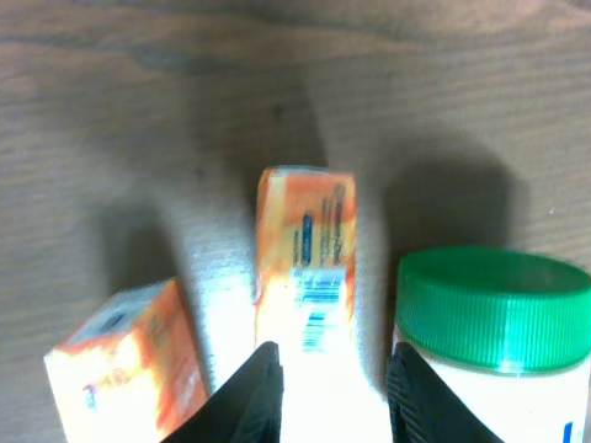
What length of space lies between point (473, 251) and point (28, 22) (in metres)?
0.18

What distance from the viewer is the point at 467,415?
0.06m

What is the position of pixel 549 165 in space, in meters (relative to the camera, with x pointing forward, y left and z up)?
(0.169, -0.114, 0.025)

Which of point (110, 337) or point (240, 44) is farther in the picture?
point (240, 44)

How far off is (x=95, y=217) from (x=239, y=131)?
63 mm

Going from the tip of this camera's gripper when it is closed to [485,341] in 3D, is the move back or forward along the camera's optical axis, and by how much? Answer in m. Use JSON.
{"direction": "forward", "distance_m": 0.018}

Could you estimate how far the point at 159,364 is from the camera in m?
0.12

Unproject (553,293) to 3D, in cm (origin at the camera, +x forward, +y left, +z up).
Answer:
(11.1, -7.6, -2.1)

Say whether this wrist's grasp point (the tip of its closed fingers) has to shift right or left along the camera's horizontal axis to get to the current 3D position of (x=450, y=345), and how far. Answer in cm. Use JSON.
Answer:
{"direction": "right", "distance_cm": 4.0}

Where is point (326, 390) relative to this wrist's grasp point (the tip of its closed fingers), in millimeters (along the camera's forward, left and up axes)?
(26, -2, -18)

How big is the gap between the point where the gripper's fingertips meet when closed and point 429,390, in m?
0.03

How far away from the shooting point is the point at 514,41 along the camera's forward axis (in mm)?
158

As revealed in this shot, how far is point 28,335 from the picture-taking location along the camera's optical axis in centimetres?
16.1

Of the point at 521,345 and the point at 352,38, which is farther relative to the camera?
the point at 352,38

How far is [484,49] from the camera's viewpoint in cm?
15.8

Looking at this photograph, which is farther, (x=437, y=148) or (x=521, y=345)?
(x=437, y=148)

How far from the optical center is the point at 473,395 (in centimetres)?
11.5

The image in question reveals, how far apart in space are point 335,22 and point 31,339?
0.17 metres

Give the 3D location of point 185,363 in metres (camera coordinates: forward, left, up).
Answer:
(0.146, 0.039, -0.051)

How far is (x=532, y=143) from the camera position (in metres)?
0.17

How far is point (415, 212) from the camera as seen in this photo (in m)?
0.17

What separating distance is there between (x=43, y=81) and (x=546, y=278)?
0.18m

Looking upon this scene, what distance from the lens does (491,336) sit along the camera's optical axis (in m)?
0.11

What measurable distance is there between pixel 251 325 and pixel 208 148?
7.4 centimetres

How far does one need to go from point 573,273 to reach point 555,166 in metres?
0.06
